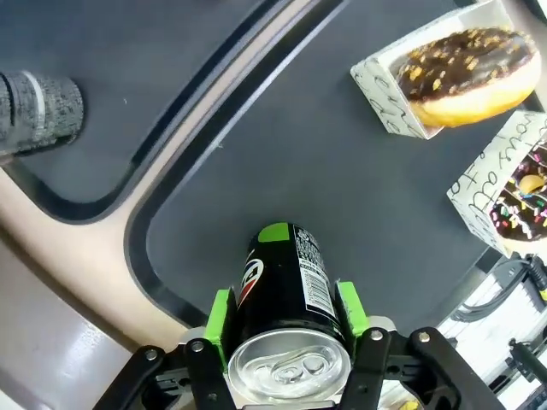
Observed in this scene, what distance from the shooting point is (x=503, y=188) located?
175 mm

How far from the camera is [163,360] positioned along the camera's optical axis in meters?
0.092

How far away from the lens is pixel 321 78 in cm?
18.7

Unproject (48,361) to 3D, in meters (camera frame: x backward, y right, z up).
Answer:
(-0.253, -0.262, -0.160)

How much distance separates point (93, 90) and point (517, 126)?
1.061 ft

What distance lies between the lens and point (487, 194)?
18.1 centimetres

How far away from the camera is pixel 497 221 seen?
6.89 inches

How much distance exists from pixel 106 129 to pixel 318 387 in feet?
0.665

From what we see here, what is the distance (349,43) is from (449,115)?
9.4 centimetres

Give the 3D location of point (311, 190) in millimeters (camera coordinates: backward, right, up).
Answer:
(-213, 22, 21)

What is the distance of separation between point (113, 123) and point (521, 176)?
288 millimetres

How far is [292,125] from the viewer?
0.197m

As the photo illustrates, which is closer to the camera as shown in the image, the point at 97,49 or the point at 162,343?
the point at 97,49

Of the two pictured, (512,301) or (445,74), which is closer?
(445,74)

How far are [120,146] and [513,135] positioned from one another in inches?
11.67

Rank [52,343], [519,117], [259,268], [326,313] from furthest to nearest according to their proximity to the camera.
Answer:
[52,343], [519,117], [259,268], [326,313]

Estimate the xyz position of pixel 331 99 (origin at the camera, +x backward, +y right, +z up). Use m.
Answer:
(-0.192, 0.034, 0.080)

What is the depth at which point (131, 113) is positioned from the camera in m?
0.184

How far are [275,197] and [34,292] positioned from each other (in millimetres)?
246

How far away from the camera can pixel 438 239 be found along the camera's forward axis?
0.772 feet

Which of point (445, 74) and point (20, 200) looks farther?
point (20, 200)

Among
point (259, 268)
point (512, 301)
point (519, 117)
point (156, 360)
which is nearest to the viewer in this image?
point (156, 360)

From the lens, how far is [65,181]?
0.195 m
